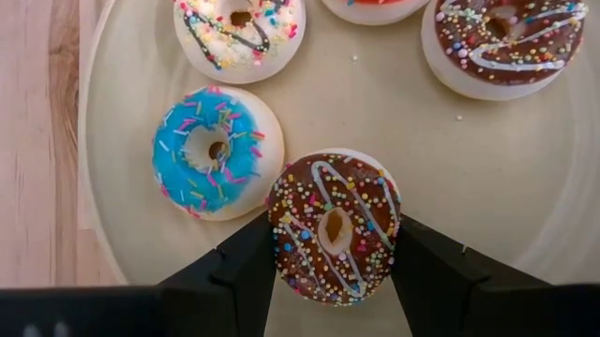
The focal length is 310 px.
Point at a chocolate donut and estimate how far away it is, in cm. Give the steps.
Location: (334, 196)
Edges: (325, 149), (349, 304)
Size in pixels = √((349 − 325)² + (304 − 149)²) = 157 px
True size ≈ 4.7 cm
Distance = focal length × true size ÷ size in pixels = 310 × 4.7 ÷ 157 = 9.3 cm
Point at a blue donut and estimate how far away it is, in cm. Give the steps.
Location: (202, 188)
Edges: (165, 194), (247, 109)
Size in pixels = √((247 − 165)² + (194 − 109)²) = 118 px
True size ≈ 4.3 cm
Distance = focal length × true size ÷ size in pixels = 310 × 4.3 ÷ 118 = 11.3 cm
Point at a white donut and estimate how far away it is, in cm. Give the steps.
Location: (240, 52)
Edges: (180, 42), (300, 42)
Size in pixels = 300 − 180 = 120 px
True size ≈ 4.5 cm
Distance = focal length × true size ÷ size in pixels = 310 × 4.5 ÷ 120 = 11.6 cm
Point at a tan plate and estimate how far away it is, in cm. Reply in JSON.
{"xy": [497, 171], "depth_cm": 11.0}
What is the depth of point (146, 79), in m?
0.119
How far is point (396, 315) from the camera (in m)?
0.105
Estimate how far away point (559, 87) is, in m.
0.109
